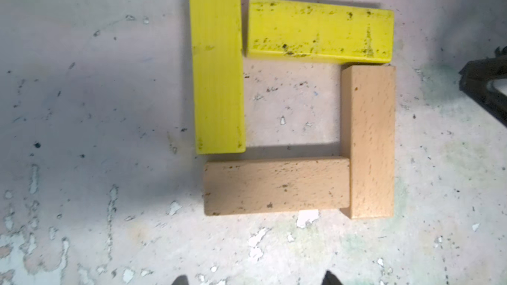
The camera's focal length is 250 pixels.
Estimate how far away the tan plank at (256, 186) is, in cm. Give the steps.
True size ≈ 8.8 cm
Edge pixels: (204, 188), (349, 183)
Size in pixels = √((349 - 204)² + (188 - 183)²) = 145 px
Distance = focal length · true size / size in pixels = 250 · 8.8 / 145 = 15.2 cm
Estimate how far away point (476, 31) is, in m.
0.175
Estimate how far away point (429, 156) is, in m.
0.176
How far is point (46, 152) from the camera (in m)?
0.146
